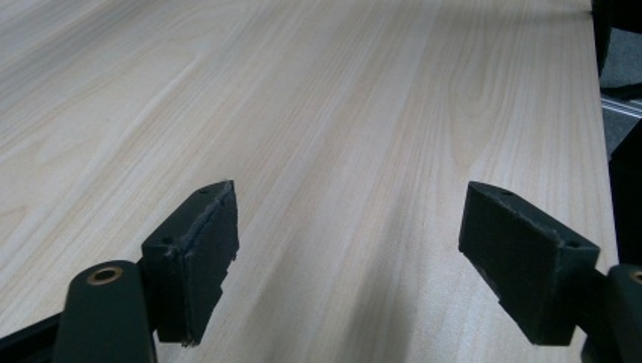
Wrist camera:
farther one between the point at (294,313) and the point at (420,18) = point at (420,18)
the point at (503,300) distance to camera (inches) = 3.2
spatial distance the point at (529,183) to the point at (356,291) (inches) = 4.0
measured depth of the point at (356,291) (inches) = 5.0
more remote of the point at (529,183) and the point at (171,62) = point at (171,62)
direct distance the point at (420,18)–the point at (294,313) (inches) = 8.3
